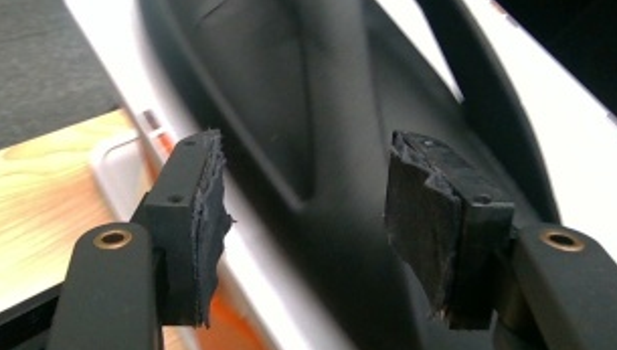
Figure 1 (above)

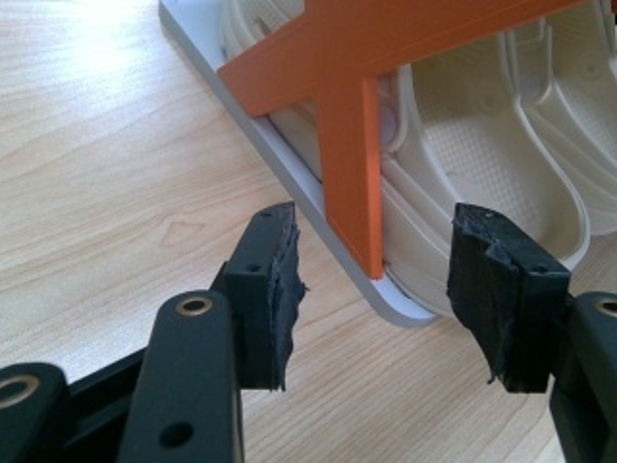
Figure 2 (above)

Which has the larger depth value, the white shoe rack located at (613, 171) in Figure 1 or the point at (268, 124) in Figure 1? The white shoe rack located at (613, 171) in Figure 1, it's more distant.
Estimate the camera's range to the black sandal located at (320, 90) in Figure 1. It's roughly 15.9 cm from the lens.
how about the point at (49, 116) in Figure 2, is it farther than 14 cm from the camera Yes.
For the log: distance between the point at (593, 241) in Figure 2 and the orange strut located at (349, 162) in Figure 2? Just about 20.5 cm.
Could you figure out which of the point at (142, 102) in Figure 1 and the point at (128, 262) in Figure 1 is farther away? The point at (142, 102) in Figure 1, it's more distant.
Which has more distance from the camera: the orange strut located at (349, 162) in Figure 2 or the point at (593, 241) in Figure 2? The point at (593, 241) in Figure 2 lies farther out.
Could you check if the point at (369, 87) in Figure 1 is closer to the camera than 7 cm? No.
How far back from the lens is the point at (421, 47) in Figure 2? Estimated at 12.7 cm.
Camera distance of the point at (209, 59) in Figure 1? Somewhere near 16.8 cm.
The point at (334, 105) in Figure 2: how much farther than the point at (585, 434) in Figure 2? by 10.5 cm
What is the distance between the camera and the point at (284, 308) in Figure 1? 15.4 cm.
